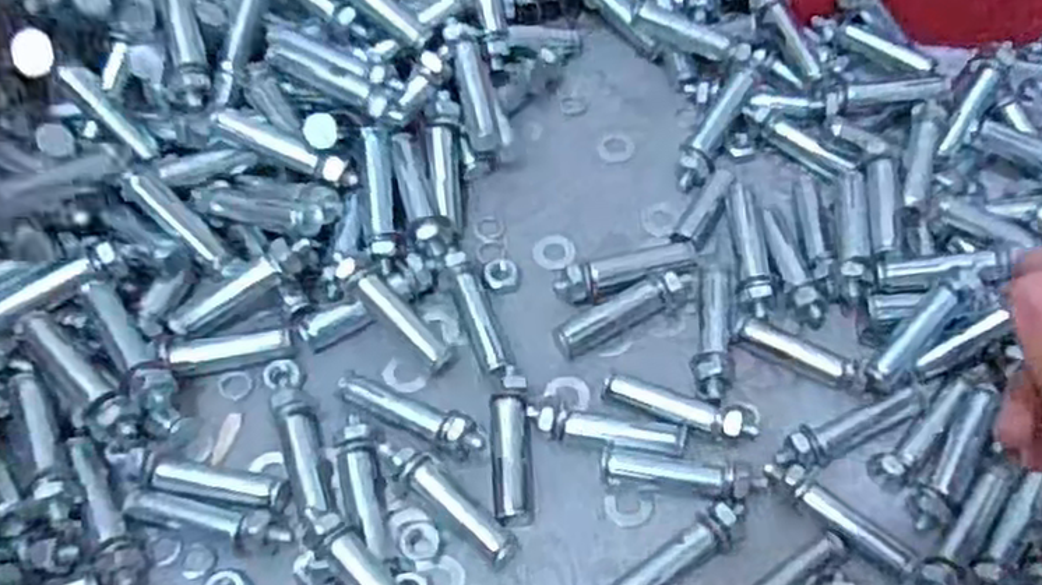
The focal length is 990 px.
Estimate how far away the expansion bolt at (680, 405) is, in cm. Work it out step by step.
Edges: (604, 389), (757, 431)
True size: about 5.5 cm
Size in the image = sqrt((757 - 604)^2 + (431 - 389)^2) = 159 px
Distance = focal length * true size / size in the image = 990 * 5.5 / 159 = 34.2 cm
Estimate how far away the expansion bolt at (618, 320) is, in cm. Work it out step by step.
Edges: (560, 351), (692, 272)
True size: about 5.6 cm
Size in the image = sqrt((692 - 560)^2 + (351 - 272)^2) = 154 px
Distance = focal length * true size / size in the image = 990 * 5.6 / 154 = 36.0 cm
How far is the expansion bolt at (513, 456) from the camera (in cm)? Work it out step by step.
Edges: (507, 367), (512, 526)
True size: about 5.4 cm
Size in the image = sqrt((512 - 507)^2 + (526 - 367)^2) = 159 px
Distance = focal length * true size / size in the image = 990 * 5.4 / 159 = 33.6 cm
